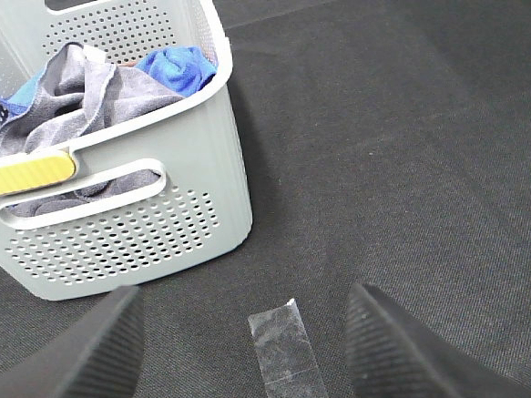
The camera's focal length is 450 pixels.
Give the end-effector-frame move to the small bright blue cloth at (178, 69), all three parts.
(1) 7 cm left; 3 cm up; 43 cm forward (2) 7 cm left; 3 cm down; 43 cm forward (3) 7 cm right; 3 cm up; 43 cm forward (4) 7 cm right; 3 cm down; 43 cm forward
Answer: 1
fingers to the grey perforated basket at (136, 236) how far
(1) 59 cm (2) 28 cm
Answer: 2
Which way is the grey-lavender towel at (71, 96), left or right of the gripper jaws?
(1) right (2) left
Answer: 2
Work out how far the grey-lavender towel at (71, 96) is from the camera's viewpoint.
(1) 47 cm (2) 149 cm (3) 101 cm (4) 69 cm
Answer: 1
